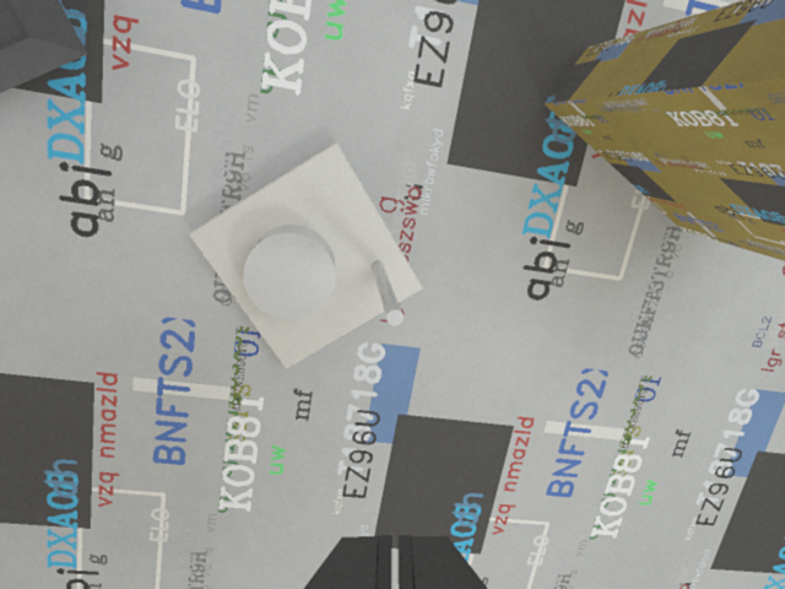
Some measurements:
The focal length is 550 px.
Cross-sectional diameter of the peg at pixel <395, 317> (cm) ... 0.5cm
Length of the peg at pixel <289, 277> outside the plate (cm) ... 1.7cm
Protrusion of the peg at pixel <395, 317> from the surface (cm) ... 6.2cm
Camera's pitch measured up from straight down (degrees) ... 18°
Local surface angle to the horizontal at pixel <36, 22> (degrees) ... 90°
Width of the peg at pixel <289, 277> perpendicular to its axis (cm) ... 3.3cm
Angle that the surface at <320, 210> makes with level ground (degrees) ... 0°
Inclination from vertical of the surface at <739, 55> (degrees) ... 0°
